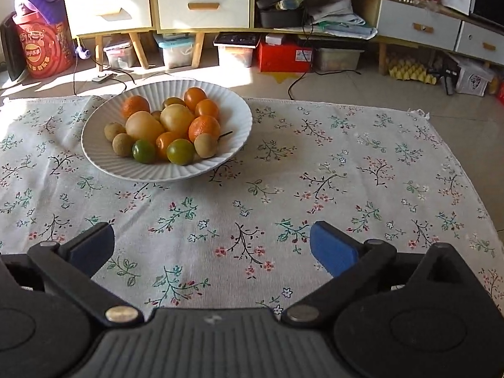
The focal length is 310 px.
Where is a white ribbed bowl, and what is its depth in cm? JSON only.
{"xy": [235, 117], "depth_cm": 37.6}
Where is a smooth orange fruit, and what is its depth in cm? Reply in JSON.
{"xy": [204, 125], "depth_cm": 33.9}
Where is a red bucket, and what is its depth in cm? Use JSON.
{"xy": [48, 45], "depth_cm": 123.3}
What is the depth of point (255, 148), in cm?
38.0
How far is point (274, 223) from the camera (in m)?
0.290
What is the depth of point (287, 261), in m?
0.256
